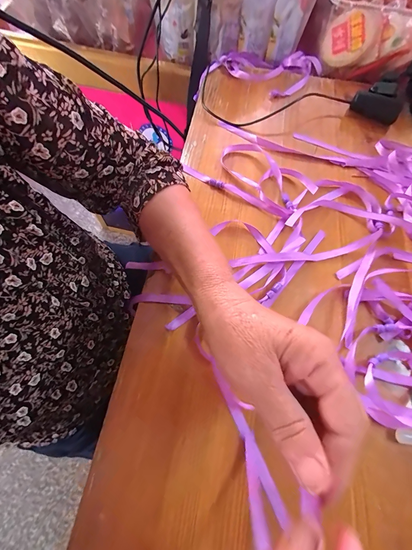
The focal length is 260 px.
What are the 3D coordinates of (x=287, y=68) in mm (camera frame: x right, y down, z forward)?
(148, -375, 473)

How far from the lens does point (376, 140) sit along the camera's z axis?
1.336 ft

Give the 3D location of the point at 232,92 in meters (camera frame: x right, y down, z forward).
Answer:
(0.044, -0.309, 0.439)

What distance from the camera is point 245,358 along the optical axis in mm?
147

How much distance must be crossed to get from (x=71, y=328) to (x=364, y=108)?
53.7 cm

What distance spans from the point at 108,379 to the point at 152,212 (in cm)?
31.7

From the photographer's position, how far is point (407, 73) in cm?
44.2

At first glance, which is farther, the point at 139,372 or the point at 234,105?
the point at 234,105

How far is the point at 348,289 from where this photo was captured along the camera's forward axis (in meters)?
0.297

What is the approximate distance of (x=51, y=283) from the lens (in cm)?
26.6

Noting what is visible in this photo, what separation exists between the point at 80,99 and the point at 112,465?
319mm

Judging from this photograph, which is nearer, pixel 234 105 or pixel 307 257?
pixel 307 257

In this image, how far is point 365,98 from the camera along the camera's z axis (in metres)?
0.408

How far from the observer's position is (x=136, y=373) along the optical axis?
262 mm

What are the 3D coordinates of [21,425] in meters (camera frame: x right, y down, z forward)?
(-0.198, 0.161, 0.280)

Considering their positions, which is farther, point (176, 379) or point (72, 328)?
point (72, 328)

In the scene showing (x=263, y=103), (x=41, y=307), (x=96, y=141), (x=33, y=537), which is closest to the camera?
(x=96, y=141)

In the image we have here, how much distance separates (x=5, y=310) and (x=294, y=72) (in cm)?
57.1

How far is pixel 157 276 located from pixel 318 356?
8.03 inches

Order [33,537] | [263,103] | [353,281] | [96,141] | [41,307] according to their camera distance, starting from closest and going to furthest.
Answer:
[96,141], [41,307], [353,281], [263,103], [33,537]

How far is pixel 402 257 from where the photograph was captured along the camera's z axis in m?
0.316

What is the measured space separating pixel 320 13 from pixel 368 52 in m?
0.130

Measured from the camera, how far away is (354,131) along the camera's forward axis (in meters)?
0.419
